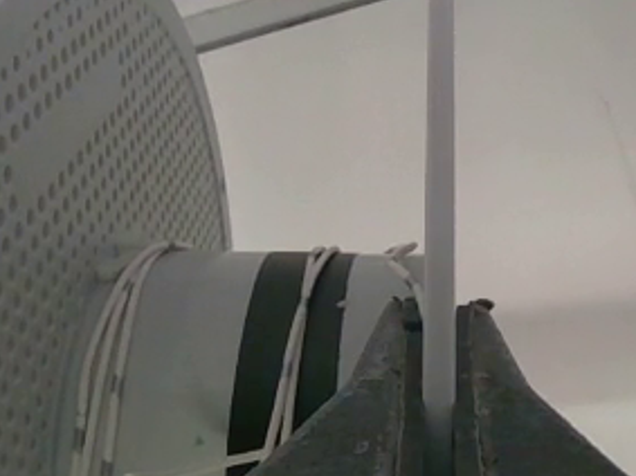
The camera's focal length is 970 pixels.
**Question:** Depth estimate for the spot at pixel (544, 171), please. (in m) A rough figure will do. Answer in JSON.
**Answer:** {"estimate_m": 0.47}

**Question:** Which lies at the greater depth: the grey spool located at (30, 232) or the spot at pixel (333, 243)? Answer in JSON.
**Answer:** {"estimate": "spot at pixel (333, 243)"}

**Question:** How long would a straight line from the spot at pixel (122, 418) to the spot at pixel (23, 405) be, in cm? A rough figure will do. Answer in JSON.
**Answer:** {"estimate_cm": 2}

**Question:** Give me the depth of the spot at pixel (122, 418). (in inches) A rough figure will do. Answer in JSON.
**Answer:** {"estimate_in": 7}

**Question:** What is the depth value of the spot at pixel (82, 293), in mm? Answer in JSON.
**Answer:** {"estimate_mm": 172}

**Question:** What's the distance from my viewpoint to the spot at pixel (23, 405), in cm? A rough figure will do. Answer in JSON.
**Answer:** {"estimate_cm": 15}

